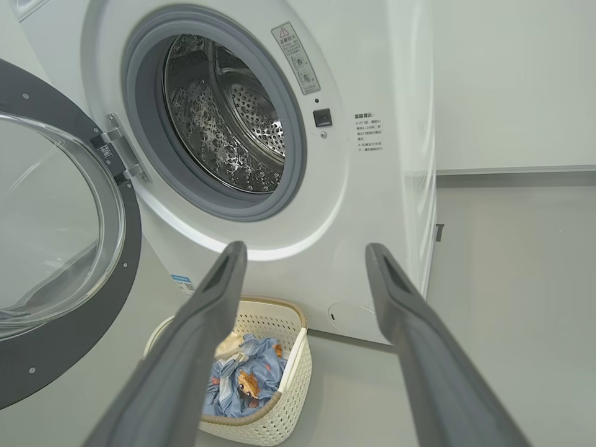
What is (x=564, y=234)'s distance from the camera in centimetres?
72.3

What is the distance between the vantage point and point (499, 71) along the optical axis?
29.32 inches

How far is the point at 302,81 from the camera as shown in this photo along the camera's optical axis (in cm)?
35.5

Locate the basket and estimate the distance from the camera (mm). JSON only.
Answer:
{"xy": [282, 410], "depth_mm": 444}

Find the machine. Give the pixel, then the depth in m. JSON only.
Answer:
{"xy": [357, 205], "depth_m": 0.406}

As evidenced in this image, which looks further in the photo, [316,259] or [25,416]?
[25,416]

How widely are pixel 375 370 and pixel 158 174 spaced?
53.2cm

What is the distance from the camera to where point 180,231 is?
596 millimetres

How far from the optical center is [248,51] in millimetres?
353

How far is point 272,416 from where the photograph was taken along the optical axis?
422mm

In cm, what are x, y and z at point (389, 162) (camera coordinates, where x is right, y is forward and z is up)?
(10.5, 35.6, 7.1)

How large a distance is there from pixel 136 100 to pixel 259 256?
322mm

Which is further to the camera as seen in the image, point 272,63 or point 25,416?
point 25,416

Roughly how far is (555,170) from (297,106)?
844mm

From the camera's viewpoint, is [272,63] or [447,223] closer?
[272,63]

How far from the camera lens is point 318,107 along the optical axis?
365mm

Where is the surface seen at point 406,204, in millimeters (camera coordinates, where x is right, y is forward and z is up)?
(136, 390, 24)

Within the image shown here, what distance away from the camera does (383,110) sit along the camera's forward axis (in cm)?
32.4

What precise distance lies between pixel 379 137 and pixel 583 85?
723 millimetres
